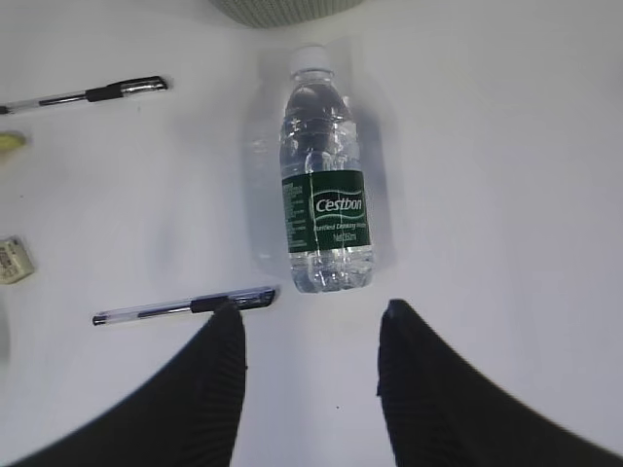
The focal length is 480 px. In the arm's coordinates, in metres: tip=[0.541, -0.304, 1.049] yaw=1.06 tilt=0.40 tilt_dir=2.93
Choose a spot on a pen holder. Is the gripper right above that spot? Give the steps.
Pen holder: at (263, 17)
Where the gripper would land: (340, 240)
Offset right in the picture ≈ -0.059 m
Offset up in the picture ≈ 0.165 m
Picture right, in the arm's axes = (cos(yaw), sin(yaw)) = (cos(1.06), sin(1.06)) = (0.489, 0.872)
Picture up, in the arm's axes = (-sin(yaw), cos(yaw)) = (-0.872, 0.489)
Move = offset right × picture right + offset up × picture up = -0.059 × (0.489, 0.872) + 0.165 × (-0.872, 0.489) = (-0.173, 0.029) m
New position = tip + move = (0.541, -0.304) + (-0.173, 0.029) = (0.368, -0.275) m
Distance to move = √((-0.173)² + 0.029²) = 0.175 m
Lined up (within 0.02 m)? 0.175 ≥ 0.02, so no
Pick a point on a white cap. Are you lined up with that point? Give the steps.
White cap: at (310, 57)
Where the gripper would land: (340, 240)
Offset right in the picture ≈ -0.023 m
Offset up in the picture ≈ 0.129 m
Picture right, in the arm's axes = (cos(yaw), sin(yaw)) = (cos(1.06), sin(1.06)) = (0.489, 0.872)
Picture up, in the arm's axes = (-sin(yaw), cos(yaw)) = (-0.872, 0.489)
Move = offset right × picture right + offset up × picture up = -0.023 × (0.489, 0.872) + 0.129 × (-0.872, 0.489) = (-0.124, 0.043) m
New position = tip + move = (0.541, -0.304) + (-0.124, 0.043) = (0.417, -0.261) m
Distance to move = √((-0.124)² + 0.043²) = 0.131 m
Lined up (within 0.02 m)? 0.131 ≥ 0.02, so no
